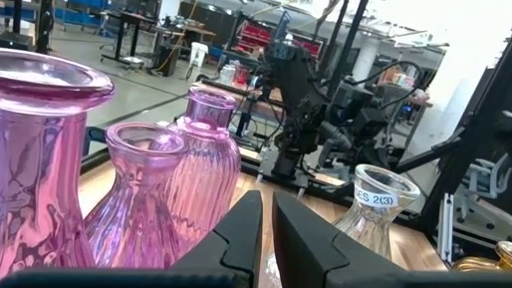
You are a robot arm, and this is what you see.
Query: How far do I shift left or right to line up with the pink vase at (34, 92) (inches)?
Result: 2.0 in to the left to line up with the pink vase at (34, 92).
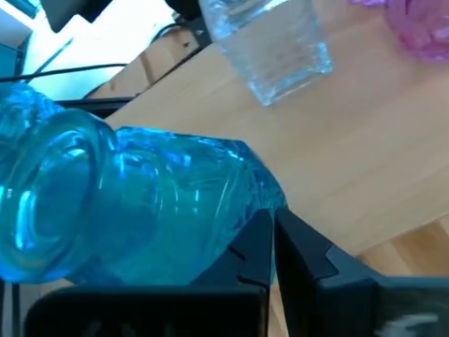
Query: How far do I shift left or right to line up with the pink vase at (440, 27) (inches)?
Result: 3.2 in to the right to line up with the pink vase at (440, 27).
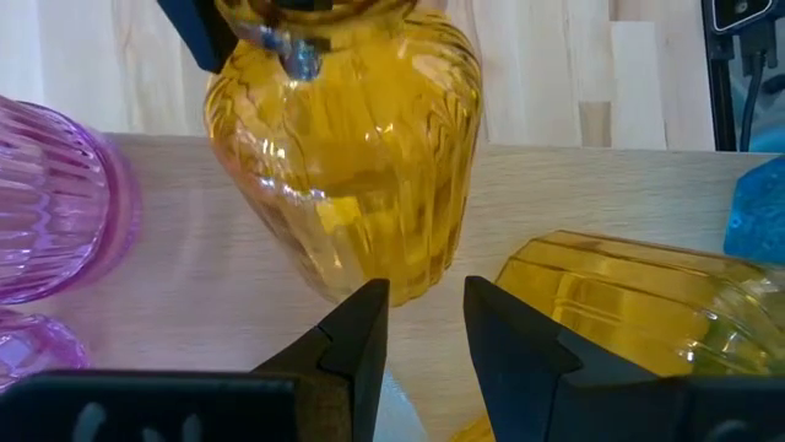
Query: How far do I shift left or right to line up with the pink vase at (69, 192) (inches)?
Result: 4.0 in to the left to line up with the pink vase at (69, 192).
